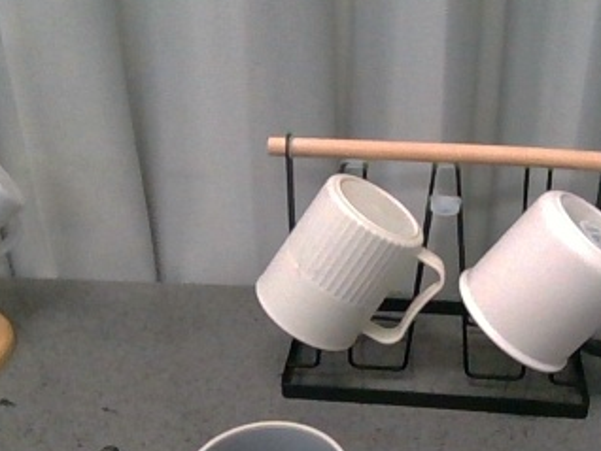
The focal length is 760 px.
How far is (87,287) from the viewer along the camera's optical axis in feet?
2.367

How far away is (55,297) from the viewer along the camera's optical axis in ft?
2.325

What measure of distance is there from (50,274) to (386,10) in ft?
1.315

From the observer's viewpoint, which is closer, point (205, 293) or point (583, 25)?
point (583, 25)

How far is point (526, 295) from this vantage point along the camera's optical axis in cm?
46.1

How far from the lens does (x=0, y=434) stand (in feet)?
1.755

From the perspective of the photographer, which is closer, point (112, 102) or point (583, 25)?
point (583, 25)

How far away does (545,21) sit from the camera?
1.983 ft

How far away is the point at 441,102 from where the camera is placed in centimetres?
61.5

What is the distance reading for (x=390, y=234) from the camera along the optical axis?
18.82 inches

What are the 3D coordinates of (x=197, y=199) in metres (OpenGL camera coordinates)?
(-0.092, 0.023, -0.693)

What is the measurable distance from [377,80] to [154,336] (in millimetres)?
285

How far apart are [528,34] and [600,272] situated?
25.6 centimetres

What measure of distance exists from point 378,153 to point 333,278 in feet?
0.344

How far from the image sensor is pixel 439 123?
24.49 inches

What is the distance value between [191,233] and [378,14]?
0.853ft

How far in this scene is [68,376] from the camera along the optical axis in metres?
0.594

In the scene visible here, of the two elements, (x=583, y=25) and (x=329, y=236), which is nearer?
(x=329, y=236)

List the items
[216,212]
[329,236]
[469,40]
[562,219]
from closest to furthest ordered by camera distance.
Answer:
[562,219]
[329,236]
[469,40]
[216,212]

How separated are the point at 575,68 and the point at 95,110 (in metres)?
0.392

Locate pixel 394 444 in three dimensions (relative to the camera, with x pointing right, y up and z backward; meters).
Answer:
(0.064, -0.151, -0.505)

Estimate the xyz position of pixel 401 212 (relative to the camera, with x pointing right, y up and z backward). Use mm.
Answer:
(70, 9, -522)

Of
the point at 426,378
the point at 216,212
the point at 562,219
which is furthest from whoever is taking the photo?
the point at 216,212
